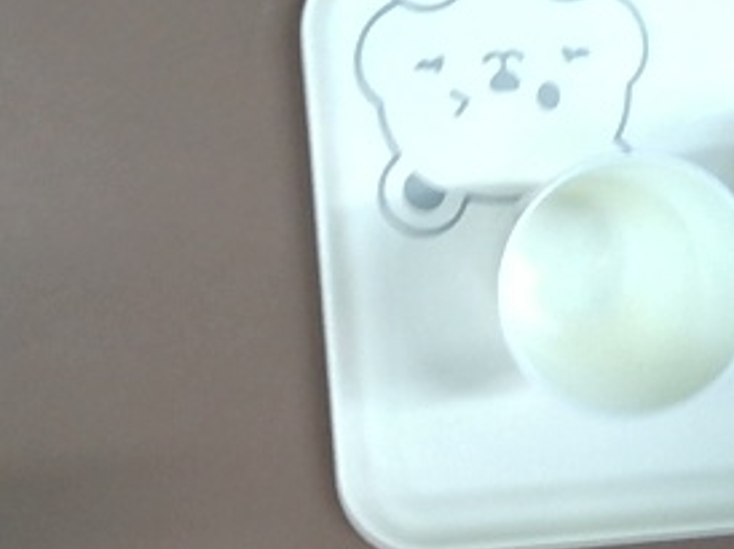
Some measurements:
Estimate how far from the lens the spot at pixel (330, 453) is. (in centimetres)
38.4

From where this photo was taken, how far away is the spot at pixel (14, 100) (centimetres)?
36.6

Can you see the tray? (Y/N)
Y

